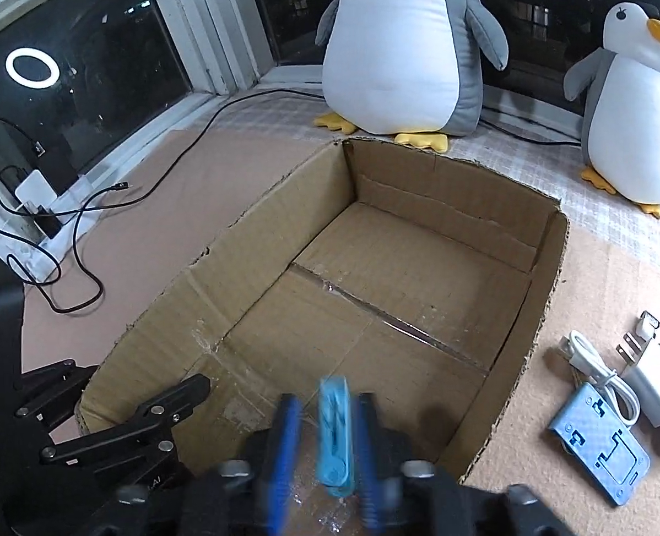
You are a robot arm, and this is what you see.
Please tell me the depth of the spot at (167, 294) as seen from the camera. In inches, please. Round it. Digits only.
7
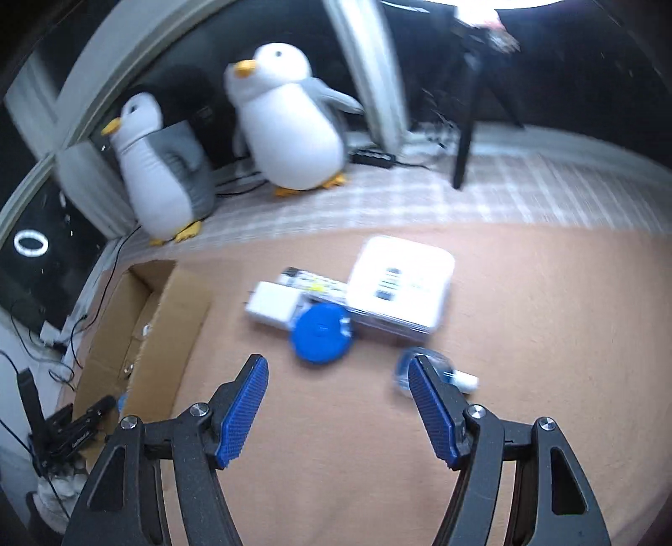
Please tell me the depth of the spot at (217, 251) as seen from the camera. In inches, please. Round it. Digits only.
13
